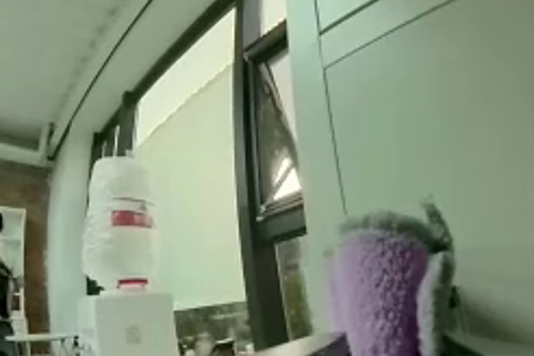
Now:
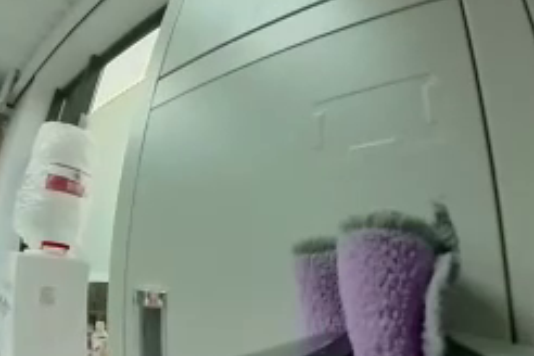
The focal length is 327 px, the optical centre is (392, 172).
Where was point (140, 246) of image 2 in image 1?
hidden
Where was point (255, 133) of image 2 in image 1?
out of view
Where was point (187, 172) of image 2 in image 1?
[447, 119]
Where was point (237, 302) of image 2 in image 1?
out of view
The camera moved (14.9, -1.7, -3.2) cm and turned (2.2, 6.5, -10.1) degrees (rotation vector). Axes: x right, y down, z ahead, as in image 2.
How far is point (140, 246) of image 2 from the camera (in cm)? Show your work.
Same point in image 1: hidden, so can't triangulate
Depth by eye ≈ 20.0 cm
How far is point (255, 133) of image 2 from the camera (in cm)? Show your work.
Same point in image 1: out of view, so can't triangulate
Depth by eye ≈ 18.4 cm
